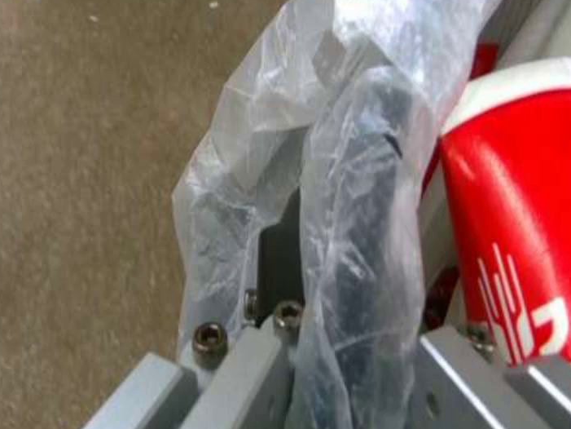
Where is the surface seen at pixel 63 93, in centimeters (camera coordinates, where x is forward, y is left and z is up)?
(40.5, 23.0, 9.4)

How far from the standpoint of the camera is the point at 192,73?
482mm

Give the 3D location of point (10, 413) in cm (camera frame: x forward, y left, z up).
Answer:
(30.7, 21.9, -11.8)

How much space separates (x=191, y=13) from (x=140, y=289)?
28.6cm

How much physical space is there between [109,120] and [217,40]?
0.17 metres

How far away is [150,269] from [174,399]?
330 mm

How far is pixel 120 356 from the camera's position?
35.0 centimetres

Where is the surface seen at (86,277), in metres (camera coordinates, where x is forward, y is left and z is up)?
(0.359, 0.182, -0.043)

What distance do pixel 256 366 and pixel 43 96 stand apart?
41.0 centimetres

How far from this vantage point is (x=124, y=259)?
0.38m

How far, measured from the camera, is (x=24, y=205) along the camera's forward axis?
356mm

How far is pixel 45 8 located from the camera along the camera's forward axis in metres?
0.43

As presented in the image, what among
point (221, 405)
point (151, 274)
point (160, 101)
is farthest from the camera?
point (160, 101)

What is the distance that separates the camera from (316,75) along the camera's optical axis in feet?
0.39

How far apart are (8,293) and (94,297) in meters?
0.07

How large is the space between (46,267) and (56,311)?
0.104 ft

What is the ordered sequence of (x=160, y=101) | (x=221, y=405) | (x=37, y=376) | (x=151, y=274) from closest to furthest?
(x=221, y=405)
(x=37, y=376)
(x=151, y=274)
(x=160, y=101)

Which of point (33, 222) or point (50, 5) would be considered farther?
point (50, 5)

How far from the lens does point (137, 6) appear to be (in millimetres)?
483

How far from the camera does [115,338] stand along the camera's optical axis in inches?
13.90

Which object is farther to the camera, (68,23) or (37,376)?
(68,23)

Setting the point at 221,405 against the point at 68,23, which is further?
the point at 68,23

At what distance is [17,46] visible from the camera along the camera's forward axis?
1.317 feet
